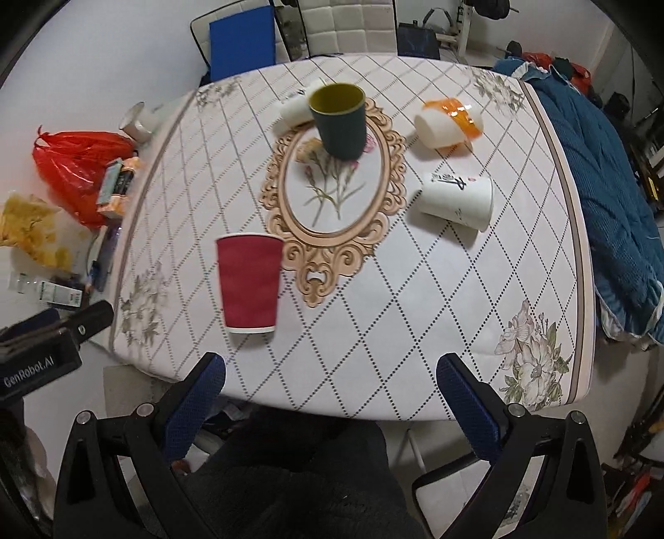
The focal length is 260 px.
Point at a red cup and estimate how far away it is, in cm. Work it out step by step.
Pixel: (250, 259)
Opposite edges: (249, 233), (249, 333)
Apparent span = 333 - 233 = 100 px
Actual span ≈ 11.2 cm
Distance from the camera = focal length · actual span / apparent span = 260 · 11.2 / 100 = 29.1 cm
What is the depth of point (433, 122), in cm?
28.5
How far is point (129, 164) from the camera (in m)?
0.401
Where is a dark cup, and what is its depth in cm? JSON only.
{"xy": [337, 105], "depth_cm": 29.0}
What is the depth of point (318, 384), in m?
0.306
